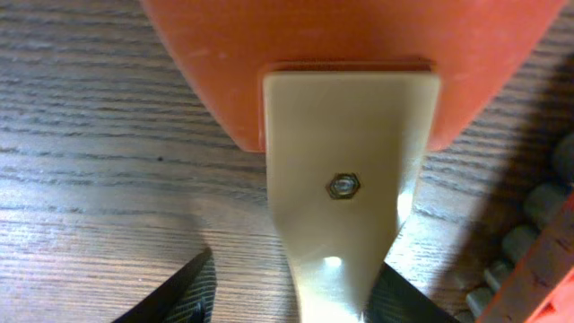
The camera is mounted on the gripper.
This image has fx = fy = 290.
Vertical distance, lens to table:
2.9 inches.
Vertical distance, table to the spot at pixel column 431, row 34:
0.6 inches.
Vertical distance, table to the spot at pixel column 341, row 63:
0.6 inches.
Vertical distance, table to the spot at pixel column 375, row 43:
0.6 inches.
